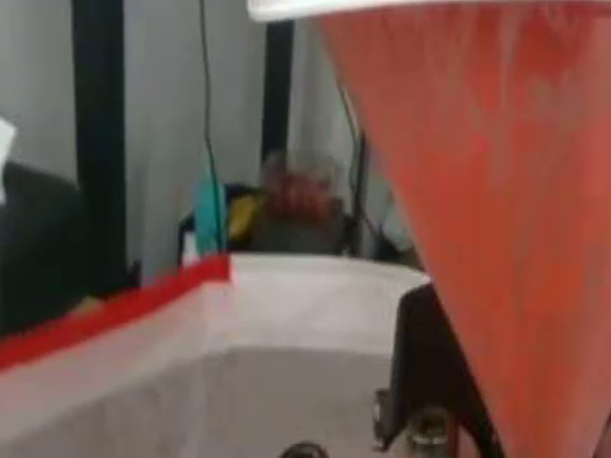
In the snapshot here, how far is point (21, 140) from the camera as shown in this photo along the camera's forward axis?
88.6cm

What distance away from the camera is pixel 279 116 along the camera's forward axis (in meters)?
1.40

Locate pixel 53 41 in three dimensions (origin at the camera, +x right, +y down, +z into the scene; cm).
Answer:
(-29.2, -16.9, 89.2)

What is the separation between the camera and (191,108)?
1196 millimetres

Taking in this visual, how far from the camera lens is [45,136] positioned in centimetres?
91.2

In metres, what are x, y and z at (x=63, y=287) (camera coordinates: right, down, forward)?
(-0.228, 0.042, 0.730)

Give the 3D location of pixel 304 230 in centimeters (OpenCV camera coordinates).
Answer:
(0.4, 0.2, 120.1)

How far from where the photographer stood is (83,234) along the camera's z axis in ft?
2.44

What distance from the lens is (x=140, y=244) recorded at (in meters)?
1.15

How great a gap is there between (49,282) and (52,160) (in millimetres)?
259

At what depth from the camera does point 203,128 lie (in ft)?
4.07

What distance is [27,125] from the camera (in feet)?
2.91

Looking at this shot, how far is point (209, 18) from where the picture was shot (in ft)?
3.86
